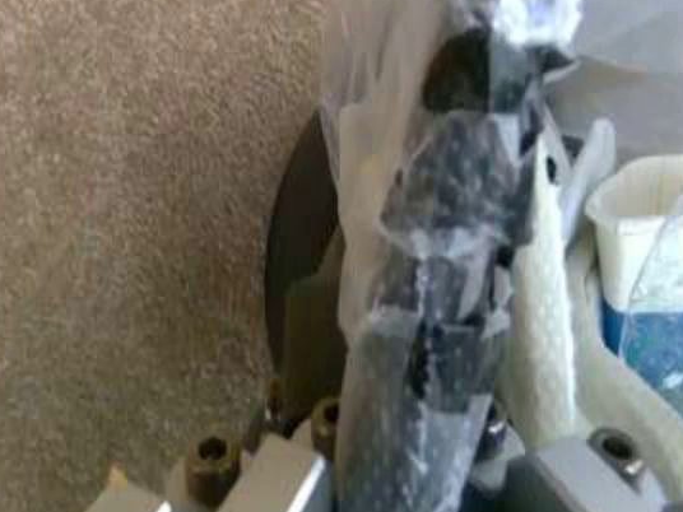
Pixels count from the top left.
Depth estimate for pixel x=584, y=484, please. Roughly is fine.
73 mm
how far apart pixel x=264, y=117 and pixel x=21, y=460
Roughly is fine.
176 mm
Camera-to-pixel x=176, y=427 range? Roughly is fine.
302 mm
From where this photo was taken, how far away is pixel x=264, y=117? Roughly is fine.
338 mm
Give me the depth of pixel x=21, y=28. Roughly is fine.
296 mm
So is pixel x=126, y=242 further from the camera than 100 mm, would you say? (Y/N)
Y
